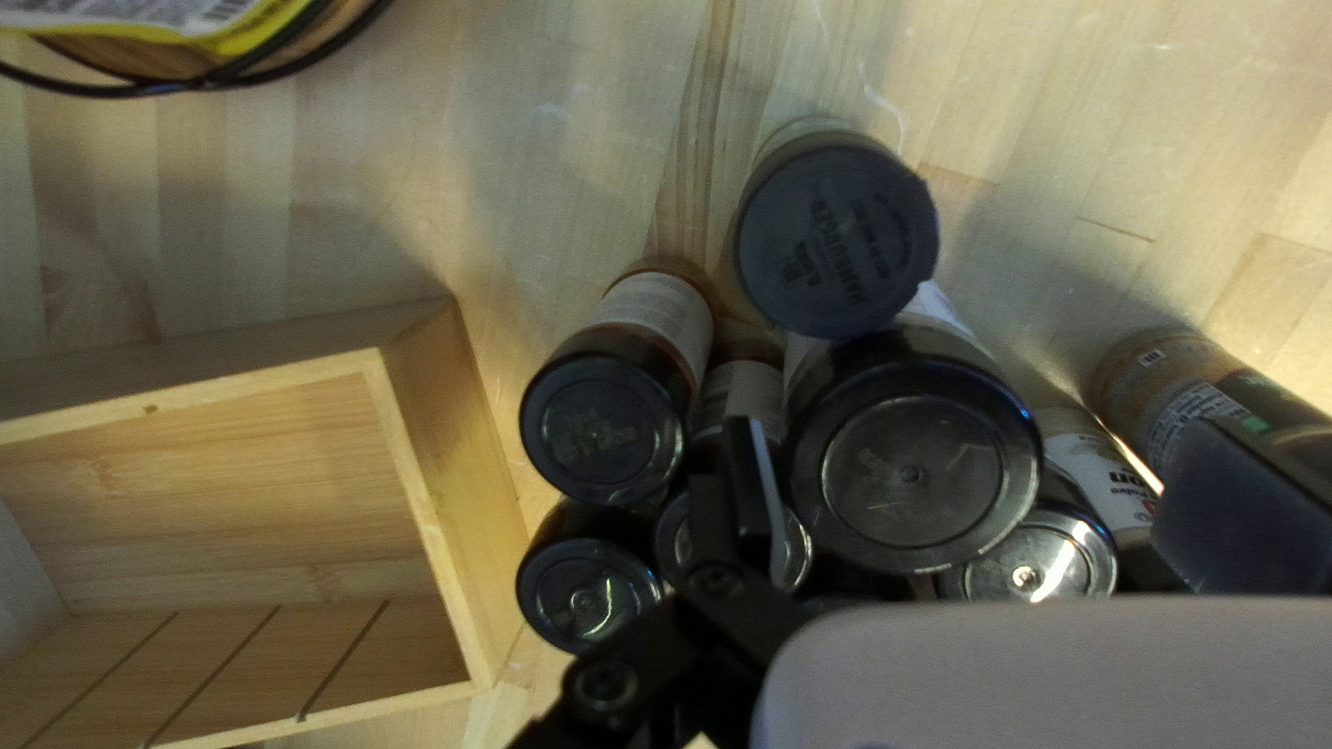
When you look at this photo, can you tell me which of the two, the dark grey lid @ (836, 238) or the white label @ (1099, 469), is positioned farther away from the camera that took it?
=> That would be the white label.
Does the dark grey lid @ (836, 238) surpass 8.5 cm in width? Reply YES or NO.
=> NO
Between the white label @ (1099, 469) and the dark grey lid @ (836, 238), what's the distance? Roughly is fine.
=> Straight line: 6 in.
